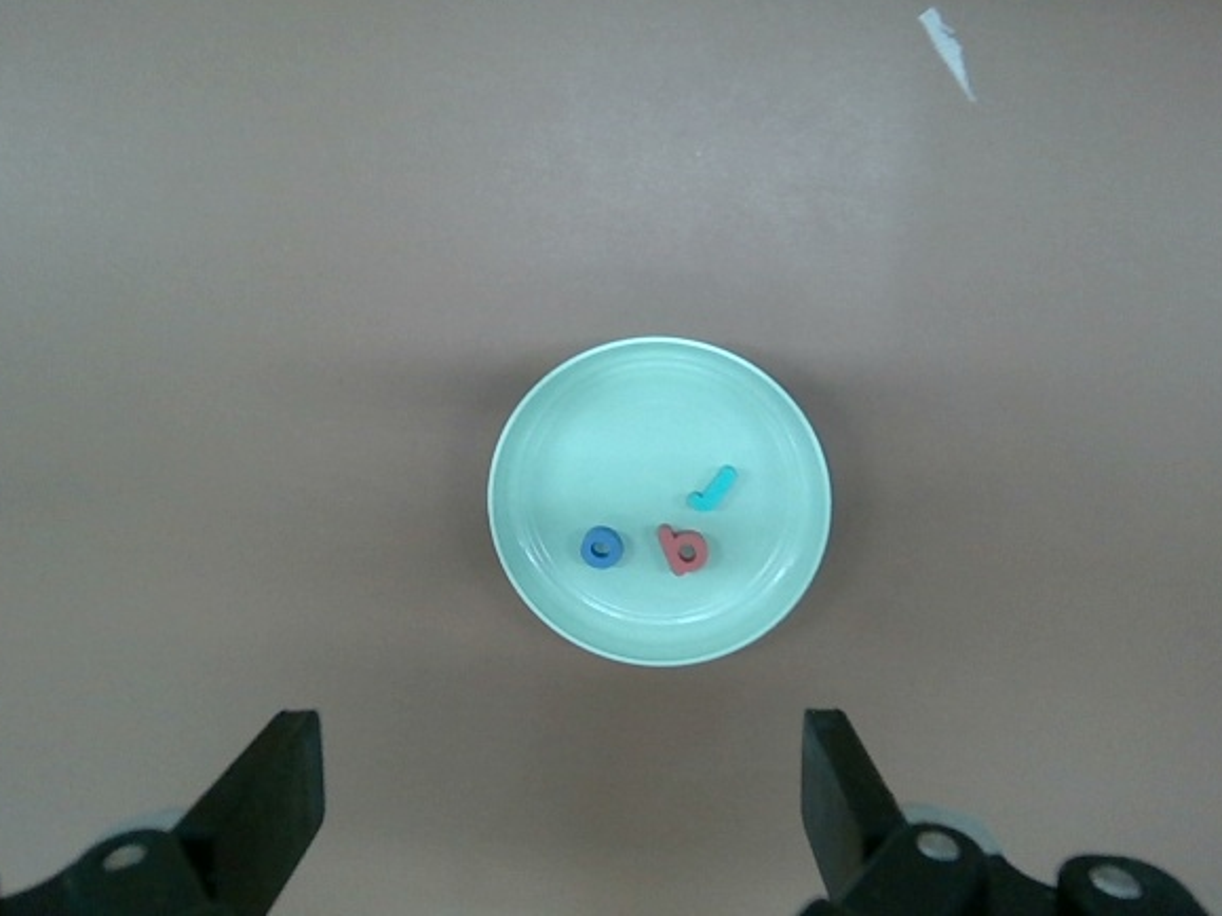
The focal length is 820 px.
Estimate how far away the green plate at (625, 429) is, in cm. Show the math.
Physical size ≈ 19.8 cm
Edge pixels: (540, 382), (777, 619)
Apparent size = √((777 - 540)² + (619 - 382)²) = 335 px
Distance = focal length · physical size / apparent size = 820 · 19.8 / 335 = 48.5 cm
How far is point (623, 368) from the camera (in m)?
0.479
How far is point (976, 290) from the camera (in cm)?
46.0
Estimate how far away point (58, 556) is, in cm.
53.8
